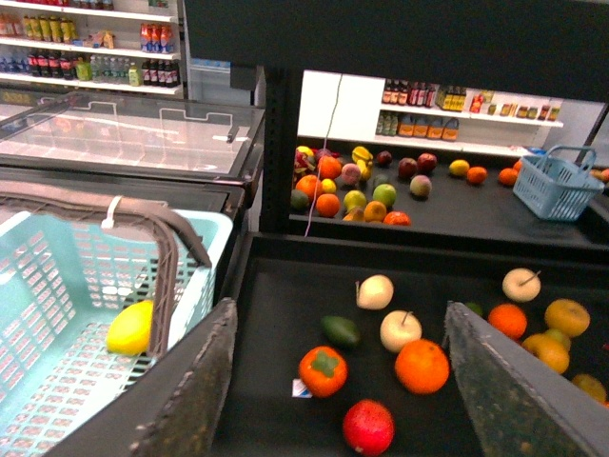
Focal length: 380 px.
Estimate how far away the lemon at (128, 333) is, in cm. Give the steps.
Real size ~ 6.6 cm
Endpoints: (126, 354), (132, 305)
Size in the image = sqrt((132 - 126)**2 + (354 - 305)**2) = 49 px
Distance = focal length * real size / size in the image = 380 * 6.6 / 49 = 51.2 cm
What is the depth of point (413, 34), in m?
0.381
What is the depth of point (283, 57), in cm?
40.4
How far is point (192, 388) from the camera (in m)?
0.073
